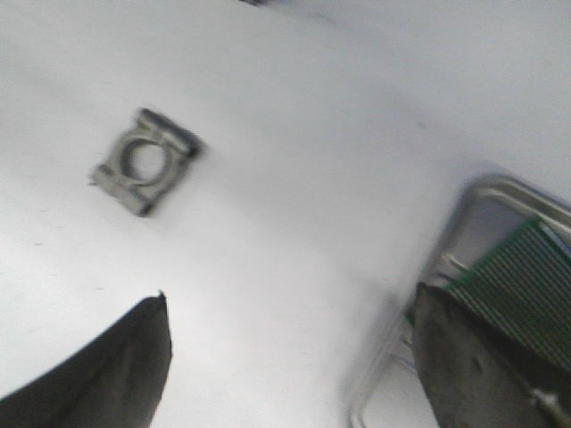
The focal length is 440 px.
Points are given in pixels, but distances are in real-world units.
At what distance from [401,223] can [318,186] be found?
0.047 metres

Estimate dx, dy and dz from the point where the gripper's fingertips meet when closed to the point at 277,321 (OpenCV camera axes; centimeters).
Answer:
(-0.6, 2.9, 11.0)

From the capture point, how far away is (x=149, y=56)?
0.880ft

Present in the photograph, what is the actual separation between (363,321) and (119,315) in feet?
0.432

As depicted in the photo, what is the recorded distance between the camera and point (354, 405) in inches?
8.26

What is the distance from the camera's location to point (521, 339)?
202 mm

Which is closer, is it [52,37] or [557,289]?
[557,289]

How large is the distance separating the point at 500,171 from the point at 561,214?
0.033m

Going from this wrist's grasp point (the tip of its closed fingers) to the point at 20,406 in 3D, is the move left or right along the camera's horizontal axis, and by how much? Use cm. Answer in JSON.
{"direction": "left", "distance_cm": 4.4}

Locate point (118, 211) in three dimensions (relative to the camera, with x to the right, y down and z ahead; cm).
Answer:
(-9.4, 0.5, 25.3)

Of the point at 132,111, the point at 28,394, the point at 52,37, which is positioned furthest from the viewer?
the point at 52,37

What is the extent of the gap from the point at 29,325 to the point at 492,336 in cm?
24.9

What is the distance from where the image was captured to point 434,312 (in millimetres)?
100

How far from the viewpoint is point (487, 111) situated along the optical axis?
0.742ft

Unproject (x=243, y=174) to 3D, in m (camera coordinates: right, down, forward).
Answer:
(-0.022, -0.016, 0.244)

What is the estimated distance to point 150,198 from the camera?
24.1cm

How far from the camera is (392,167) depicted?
0.754ft

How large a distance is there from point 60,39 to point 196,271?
0.576ft

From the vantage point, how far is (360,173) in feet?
0.762

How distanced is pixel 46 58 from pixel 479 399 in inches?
11.88

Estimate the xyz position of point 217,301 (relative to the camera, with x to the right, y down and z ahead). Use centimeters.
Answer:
(-3.5, 5.2, 23.4)

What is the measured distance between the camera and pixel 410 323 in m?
0.211

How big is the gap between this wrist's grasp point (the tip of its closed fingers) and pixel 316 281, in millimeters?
111

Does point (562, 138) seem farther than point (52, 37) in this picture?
No

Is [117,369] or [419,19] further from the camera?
[419,19]

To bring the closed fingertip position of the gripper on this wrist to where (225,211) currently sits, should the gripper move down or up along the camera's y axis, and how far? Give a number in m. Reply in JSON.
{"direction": "up", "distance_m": 0.028}

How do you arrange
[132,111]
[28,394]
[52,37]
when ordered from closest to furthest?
[28,394], [132,111], [52,37]
